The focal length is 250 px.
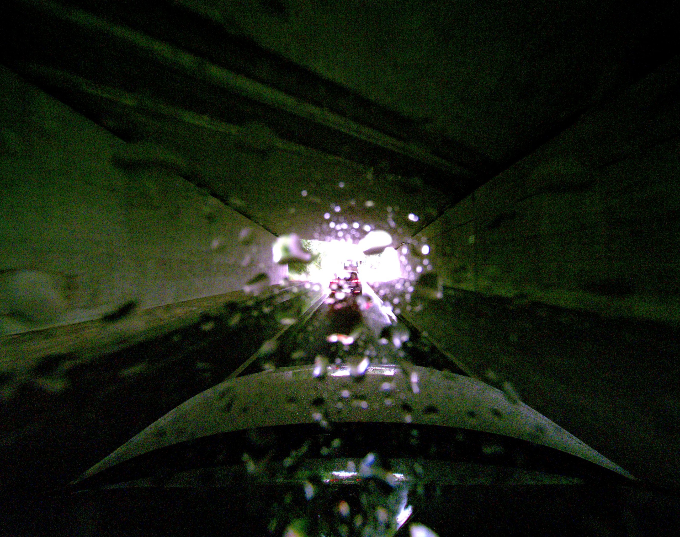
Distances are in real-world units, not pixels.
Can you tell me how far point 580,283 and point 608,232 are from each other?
5.08ft

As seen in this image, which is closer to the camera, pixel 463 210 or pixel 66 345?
pixel 66 345

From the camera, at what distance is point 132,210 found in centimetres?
882

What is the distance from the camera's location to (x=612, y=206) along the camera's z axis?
6294 millimetres

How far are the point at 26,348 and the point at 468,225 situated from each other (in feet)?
53.1

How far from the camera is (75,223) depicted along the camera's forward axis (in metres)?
6.95

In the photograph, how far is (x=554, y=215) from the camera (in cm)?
805

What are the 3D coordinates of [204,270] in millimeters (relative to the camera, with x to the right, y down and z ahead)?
(-7140, 170, 12933)

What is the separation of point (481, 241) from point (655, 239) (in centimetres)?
731

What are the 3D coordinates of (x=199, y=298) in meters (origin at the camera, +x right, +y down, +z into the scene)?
(-7.10, 1.51, 12.45)

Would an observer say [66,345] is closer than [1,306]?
Yes

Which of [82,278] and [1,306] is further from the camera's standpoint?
[82,278]

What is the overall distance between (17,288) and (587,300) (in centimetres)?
1414

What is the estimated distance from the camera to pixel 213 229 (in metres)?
14.0

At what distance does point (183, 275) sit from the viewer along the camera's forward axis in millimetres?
11374

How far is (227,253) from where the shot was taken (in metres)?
15.5

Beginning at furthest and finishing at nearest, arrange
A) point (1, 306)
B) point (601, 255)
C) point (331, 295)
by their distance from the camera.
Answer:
point (331, 295), point (601, 255), point (1, 306)

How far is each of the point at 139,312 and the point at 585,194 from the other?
14146mm

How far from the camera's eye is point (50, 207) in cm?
638

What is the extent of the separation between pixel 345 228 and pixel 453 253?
11.0 m

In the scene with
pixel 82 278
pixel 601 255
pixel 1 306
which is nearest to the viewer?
pixel 1 306

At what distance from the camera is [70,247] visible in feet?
22.4

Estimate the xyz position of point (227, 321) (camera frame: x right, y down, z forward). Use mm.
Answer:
(-3584, 1659, 7787)
